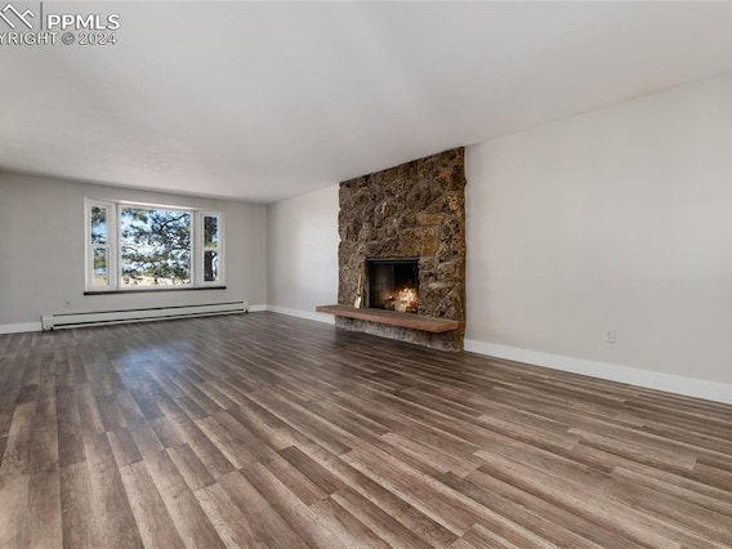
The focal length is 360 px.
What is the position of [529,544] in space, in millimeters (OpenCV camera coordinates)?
(604, 998, 1313)

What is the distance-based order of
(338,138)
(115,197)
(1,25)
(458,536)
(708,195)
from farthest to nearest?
(115,197)
(338,138)
(708,195)
(1,25)
(458,536)

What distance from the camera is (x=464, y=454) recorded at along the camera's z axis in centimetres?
195

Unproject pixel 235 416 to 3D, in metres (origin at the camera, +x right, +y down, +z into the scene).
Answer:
(-0.89, 0.97, 2.45)

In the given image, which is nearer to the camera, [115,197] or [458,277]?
[458,277]

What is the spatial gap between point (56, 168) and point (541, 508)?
684cm

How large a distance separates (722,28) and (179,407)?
433 centimetres

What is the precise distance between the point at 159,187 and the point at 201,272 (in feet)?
6.26

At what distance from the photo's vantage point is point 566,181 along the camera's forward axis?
348 centimetres

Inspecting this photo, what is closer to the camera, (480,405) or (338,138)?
(480,405)

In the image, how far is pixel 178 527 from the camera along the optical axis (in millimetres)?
1408

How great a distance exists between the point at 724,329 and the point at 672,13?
221 cm

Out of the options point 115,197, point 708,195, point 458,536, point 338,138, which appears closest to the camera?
point 458,536

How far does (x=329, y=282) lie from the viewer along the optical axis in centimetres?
646

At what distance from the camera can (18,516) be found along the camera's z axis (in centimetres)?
149

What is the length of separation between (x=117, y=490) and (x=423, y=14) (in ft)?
9.43

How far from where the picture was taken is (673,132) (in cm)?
286

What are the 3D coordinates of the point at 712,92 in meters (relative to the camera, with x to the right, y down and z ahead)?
(2.65, -1.39, 2.69)

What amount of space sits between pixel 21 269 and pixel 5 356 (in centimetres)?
222

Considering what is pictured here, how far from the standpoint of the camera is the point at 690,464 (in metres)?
1.84

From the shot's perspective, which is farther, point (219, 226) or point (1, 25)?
point (219, 226)

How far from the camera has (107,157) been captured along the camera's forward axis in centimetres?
464

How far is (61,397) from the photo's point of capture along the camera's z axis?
9.30ft
